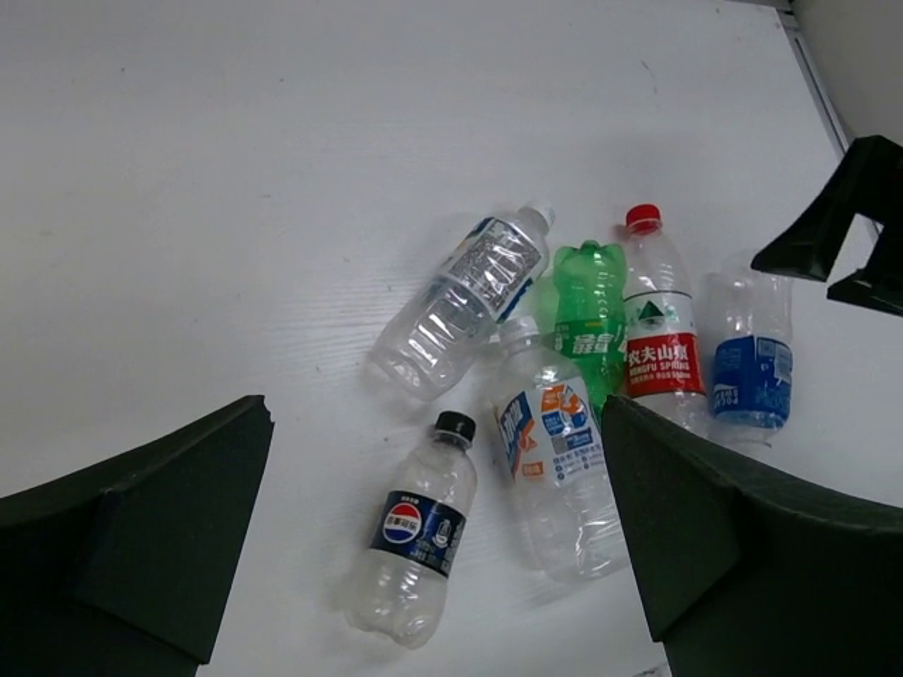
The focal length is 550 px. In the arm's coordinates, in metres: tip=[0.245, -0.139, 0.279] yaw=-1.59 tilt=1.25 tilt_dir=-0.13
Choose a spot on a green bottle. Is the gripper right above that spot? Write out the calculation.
Green bottle: at (590, 274)
Spot straight below the gripper: (331, 490)
Offset right in the image ≈ 0.192 m
Offset up in the image ≈ 0.171 m
Image right, in the arm's axes = (cos(yaw), sin(yaw)) = (cos(-1.59), sin(-1.59)) = (-0.019, -1.000)
Image up, in the arm's axes = (-sin(yaw), cos(yaw)) = (1.000, -0.019)
Move = offset right * image right + offset up * image up = 0.192 * (-0.019, -1.000) + 0.171 * (1.000, -0.019) = (0.167, -0.195) m
New position = tip + move = (0.245, -0.139) + (0.167, -0.195) = (0.412, -0.334) m
Length of the move = sqrt(0.167^2 + (-0.195)^2) = 0.257 m
Lined up (within 0.02 m)? 0.257 >= 0.02, so no
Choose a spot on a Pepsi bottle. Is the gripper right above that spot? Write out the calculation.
Pepsi bottle: at (400, 578)
Spot straight below the gripper: (331, 490)
Offset right in the image ≈ 0.040 m
Offset up in the image ≈ -0.056 m
Image right, in the arm's axes = (cos(yaw), sin(yaw)) = (cos(-1.59), sin(-1.59)) = (-0.019, -1.000)
Image up, in the arm's axes = (-sin(yaw), cos(yaw)) = (1.000, -0.019)
Move = offset right * image right + offset up * image up = 0.040 * (-0.019, -1.000) + (-0.056) * (1.000, -0.019) = (-0.057, -0.039) m
New position = tip + move = (0.245, -0.139) + (-0.057, -0.039) = (0.188, -0.178) m
Length of the move = sqrt((-0.057)^2 + (-0.039)^2) = 0.069 m
Lined up (within 0.02 m)? 0.069 >= 0.02, so no
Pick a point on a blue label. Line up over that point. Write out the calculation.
Blue label: at (418, 529)
Spot straight below the gripper: (331, 490)
Offset right in the image ≈ 0.052 m
Offset up in the image ≈ -0.027 m
Image right, in the arm's axes = (cos(yaw), sin(yaw)) = (cos(-1.59), sin(-1.59)) = (-0.019, -1.000)
Image up, in the arm's axes = (-sin(yaw), cos(yaw)) = (1.000, -0.019)
Move = offset right * image right + offset up * image up = 0.052 * (-0.019, -1.000) + (-0.027) * (1.000, -0.019) = (-0.028, -0.051) m
New position = tip + move = (0.245, -0.139) + (-0.028, -0.051) = (0.217, -0.190) m
Length of the move = sqrt((-0.028)^2 + (-0.051)^2) = 0.058 m
Lined up before moving (within 0.02 m)? 0.058 >= 0.02, so no
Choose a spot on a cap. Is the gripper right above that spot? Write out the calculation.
Cap: at (449, 422)
Spot straight below the gripper: (331, 490)
Offset right in the image ≈ 0.080 m
Offset up in the image ≈ 0.049 m
Image right, in the arm's axes = (cos(yaw), sin(yaw)) = (cos(-1.59), sin(-1.59)) = (-0.019, -1.000)
Image up, in the arm's axes = (-sin(yaw), cos(yaw)) = (1.000, -0.019)
Move = offset right * image right + offset up * image up = 0.080 * (-0.019, -1.000) + 0.049 * (1.000, -0.019) = (0.047, -0.081) m
New position = tip + move = (0.245, -0.139) + (0.047, -0.081) = (0.292, -0.220) m
Length of the move = sqrt(0.047^2 + (-0.081)^2) = 0.094 m
Lined up (within 0.02 m)? 0.094 >= 0.02, so no
